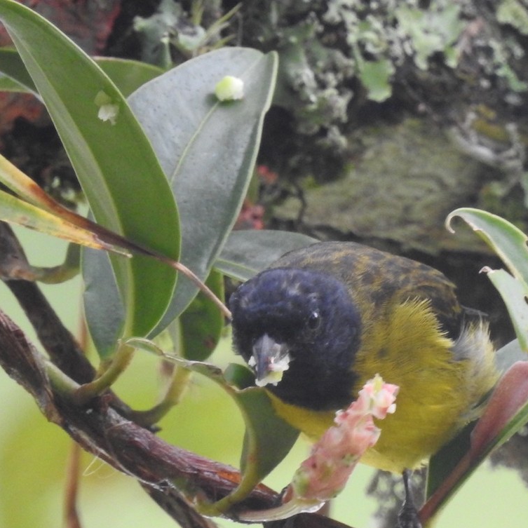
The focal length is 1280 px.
Please compare the small bird at (363, 340) and the spot at (326, 30) and say which is nearer to the camera. The small bird at (363, 340).
Work out which of the spot at (325, 477) and the spot at (357, 10) is closer to the camera. The spot at (325, 477) is the nearer one.
What's the as-the-crow-flies distance from the small bird at (363, 340) to the spot at (357, 10)? Looks like 13.6 centimetres.
Find the distance between the spot at (454, 73) and the camera. The depth is 46.5 centimetres.
What's the as-the-crow-flies distance from the spot at (325, 477) to the spot at (454, 73)? ~24.8 centimetres
